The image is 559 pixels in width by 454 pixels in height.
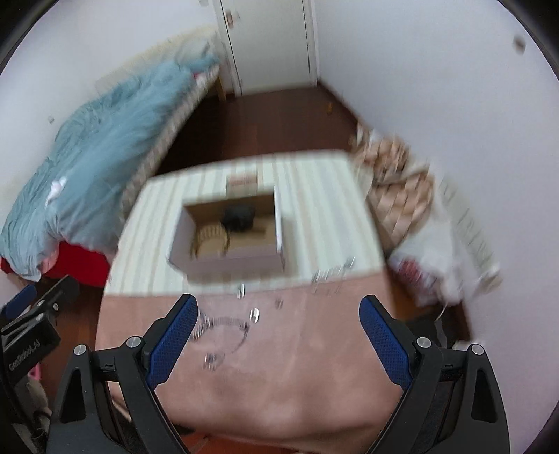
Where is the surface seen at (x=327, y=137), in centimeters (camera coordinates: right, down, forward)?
(33.7, -67.2, 131.8)

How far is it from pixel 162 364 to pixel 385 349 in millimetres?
92

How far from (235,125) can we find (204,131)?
28.0cm

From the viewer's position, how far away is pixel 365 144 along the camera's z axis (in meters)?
0.881

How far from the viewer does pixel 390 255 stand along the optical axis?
713 mm

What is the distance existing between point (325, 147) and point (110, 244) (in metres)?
1.241

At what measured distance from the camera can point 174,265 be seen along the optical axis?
32.0 cm

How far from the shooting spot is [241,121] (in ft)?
5.220

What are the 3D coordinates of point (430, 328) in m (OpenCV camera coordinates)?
(0.555, 0.331, 0.589)

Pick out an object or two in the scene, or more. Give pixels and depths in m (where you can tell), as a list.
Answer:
- white door (269,42)
- chain bracelet (224,330)
- blue blanket (105,140): 0.538 m
- pink cloth (297,349): 0.279 m
- open cardboard box (231,238): 0.396 m

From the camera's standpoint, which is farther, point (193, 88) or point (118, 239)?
point (193, 88)

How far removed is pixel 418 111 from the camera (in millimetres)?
649

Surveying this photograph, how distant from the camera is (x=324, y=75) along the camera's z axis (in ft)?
5.734

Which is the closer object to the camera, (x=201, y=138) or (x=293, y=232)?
(x=293, y=232)

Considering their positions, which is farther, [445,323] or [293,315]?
[445,323]

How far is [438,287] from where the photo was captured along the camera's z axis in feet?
1.753

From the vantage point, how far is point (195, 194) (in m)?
0.482

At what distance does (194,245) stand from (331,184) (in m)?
0.310
